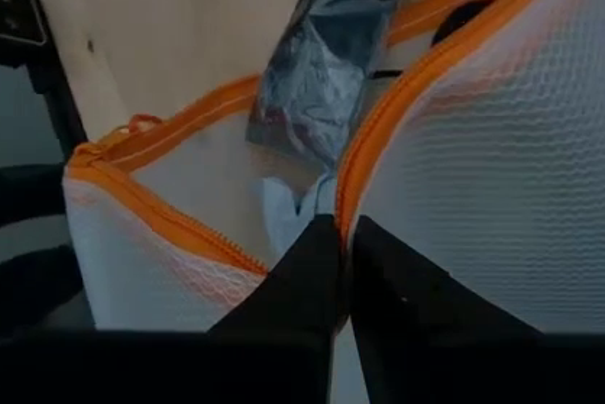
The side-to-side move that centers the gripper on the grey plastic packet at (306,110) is 0.5 cm left.
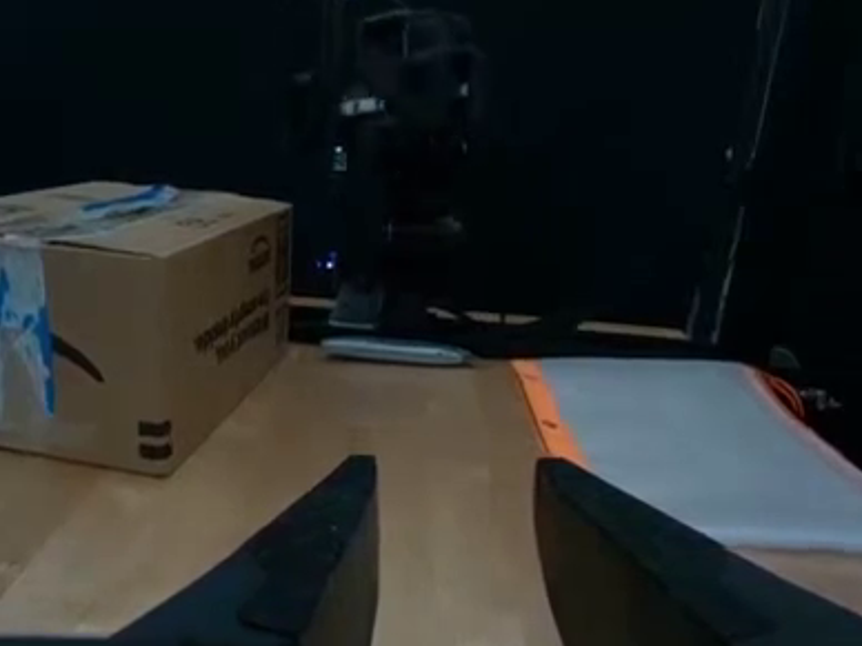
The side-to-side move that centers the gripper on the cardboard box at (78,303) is 20.0 cm left.
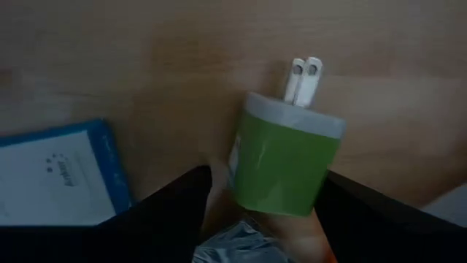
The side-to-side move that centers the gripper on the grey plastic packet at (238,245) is 0.8 cm left.
